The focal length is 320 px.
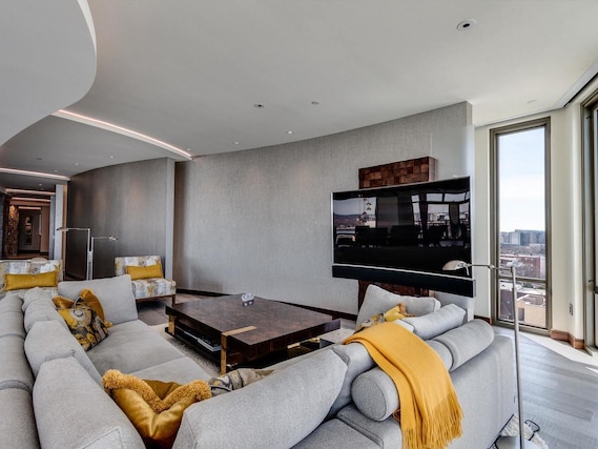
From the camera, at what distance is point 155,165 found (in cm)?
633

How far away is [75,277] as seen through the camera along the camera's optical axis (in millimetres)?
8150

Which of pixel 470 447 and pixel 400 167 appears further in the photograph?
pixel 400 167

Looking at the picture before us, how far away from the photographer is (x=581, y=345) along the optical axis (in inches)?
143

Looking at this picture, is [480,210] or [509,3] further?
[480,210]

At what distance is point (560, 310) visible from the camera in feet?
12.9

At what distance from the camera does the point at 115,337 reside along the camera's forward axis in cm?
254

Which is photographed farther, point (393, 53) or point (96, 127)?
point (96, 127)

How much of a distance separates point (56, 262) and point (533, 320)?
6.59m

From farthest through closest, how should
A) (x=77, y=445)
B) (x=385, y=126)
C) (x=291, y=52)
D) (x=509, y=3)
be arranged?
(x=385, y=126), (x=291, y=52), (x=509, y=3), (x=77, y=445)

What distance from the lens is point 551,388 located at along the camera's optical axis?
275cm

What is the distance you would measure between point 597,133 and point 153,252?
6.77 metres

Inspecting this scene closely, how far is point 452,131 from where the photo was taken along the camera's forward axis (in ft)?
12.3

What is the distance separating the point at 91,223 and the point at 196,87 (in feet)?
20.0

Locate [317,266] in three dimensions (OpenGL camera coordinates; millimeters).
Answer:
(290, -658, -5033)

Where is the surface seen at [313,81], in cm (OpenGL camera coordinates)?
(14, 141, -318)

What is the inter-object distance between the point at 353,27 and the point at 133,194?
579 cm

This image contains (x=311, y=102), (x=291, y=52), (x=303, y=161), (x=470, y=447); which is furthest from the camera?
(x=303, y=161)

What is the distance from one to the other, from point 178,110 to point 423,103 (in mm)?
2919

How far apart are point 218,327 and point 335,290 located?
7.69 feet

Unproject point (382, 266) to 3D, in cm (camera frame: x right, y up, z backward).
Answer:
(104, -53, -409)

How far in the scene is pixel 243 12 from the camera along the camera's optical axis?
216 centimetres

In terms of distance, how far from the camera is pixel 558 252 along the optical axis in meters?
3.95
